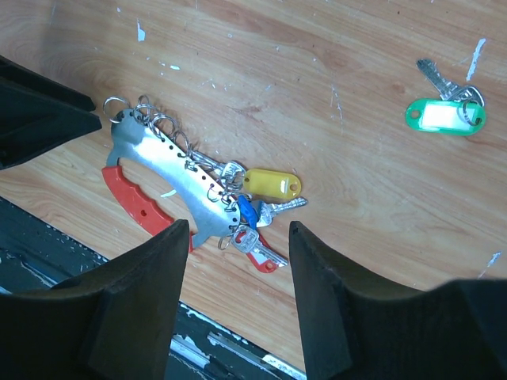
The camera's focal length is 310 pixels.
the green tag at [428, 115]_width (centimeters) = 2
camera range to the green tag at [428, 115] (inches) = 8
